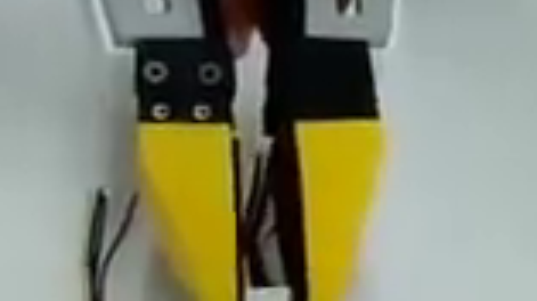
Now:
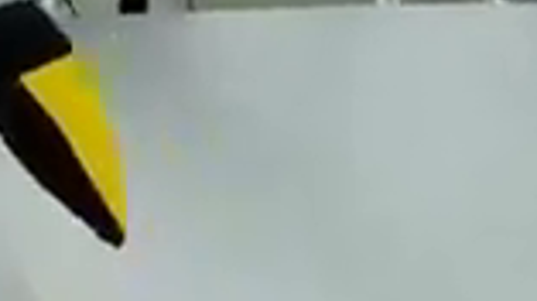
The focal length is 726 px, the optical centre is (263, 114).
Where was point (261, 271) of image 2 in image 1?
[534, 174]
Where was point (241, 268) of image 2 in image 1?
[513, 166]
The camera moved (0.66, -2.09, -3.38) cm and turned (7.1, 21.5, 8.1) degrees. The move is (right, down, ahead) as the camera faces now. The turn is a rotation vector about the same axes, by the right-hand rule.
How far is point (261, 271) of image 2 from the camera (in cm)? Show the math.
In image 1: (534, 174)
Lens distortion: too large to triangulate
Depth by eye: about 33.1 cm
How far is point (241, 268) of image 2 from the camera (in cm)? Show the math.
In image 1: (513, 166)
Lens distortion: too large to triangulate
Depth by eye: about 33.1 cm
